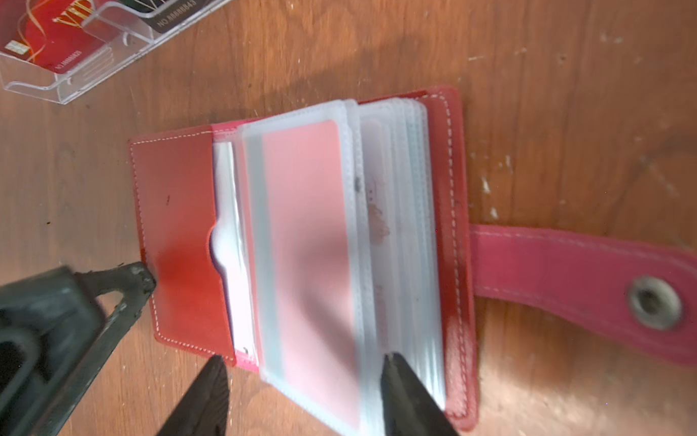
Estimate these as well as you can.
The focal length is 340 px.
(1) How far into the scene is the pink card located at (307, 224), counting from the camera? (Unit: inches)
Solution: 4.2
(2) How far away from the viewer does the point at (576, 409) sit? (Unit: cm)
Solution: 11.7
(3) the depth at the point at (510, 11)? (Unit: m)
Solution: 0.103
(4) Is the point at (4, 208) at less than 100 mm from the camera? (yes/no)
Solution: No
